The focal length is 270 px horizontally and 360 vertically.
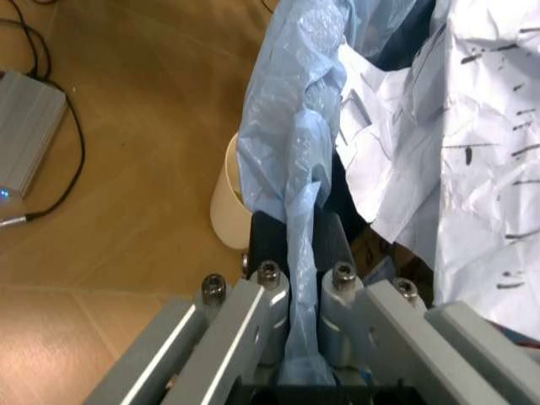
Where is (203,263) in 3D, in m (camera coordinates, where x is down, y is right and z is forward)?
(0.133, -0.198, 0.835)

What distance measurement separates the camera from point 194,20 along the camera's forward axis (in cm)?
113.5

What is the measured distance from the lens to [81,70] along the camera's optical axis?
857 mm

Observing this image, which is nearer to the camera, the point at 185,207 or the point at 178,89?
the point at 185,207

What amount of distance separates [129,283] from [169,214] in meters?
0.184

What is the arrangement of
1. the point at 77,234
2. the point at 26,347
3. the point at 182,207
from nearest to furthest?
the point at 26,347, the point at 77,234, the point at 182,207

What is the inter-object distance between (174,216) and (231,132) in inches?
13.41

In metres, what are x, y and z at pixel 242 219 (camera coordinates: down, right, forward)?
(0.028, -0.069, 0.726)

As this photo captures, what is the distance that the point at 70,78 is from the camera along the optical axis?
83.5 centimetres

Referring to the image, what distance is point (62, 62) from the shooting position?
0.839 metres

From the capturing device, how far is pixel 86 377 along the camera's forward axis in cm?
63.4

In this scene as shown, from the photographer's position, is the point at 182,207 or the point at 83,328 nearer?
the point at 83,328

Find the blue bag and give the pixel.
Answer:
[292,160]

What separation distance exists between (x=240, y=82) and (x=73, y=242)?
744 millimetres

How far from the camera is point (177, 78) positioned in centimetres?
100.8

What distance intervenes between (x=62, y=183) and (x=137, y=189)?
0.187 m

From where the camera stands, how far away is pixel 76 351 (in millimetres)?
641

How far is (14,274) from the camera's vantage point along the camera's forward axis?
2.090 ft
